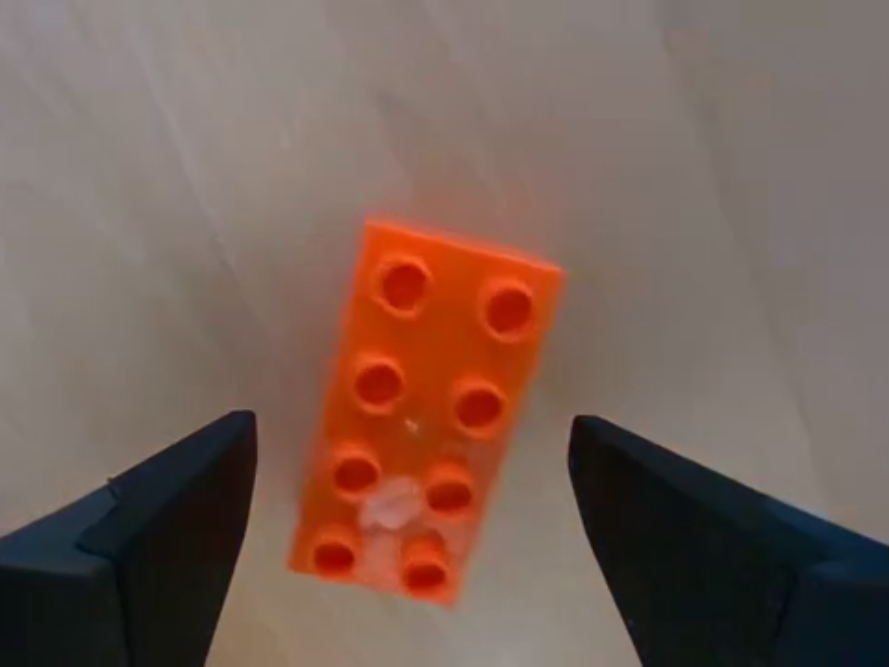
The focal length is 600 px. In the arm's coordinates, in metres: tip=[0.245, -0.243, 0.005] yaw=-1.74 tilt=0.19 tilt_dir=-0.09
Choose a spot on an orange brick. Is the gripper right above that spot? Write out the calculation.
Orange brick: pixel (432, 406)
Where the gripper would land: (414, 443)
Offset right in the picture ≈ 0.003 m
Offset up in the picture ≈ 0.008 m
Picture right, in the arm's axes = (cos(yaw), sin(yaw)) = (cos(-1.74), sin(-1.74)) = (-0.168, -0.986)
Picture up, in the arm's axes = (-sin(yaw), cos(yaw)) = (0.986, -0.168)
Move = offset right × picture right + offset up × picture up = 0.003 × (-0.168, -0.986) + 0.008 × (0.986, -0.168) = (0.007, -0.004) m
Target = tip + move = (0.245, -0.243) + (0.007, -0.004) = (0.252, -0.247) m
Distance to move = √(0.007² + (-0.004)²) = 0.008 m
Lined up (within 0.02 m)? 0.008 < 0.02, so yes
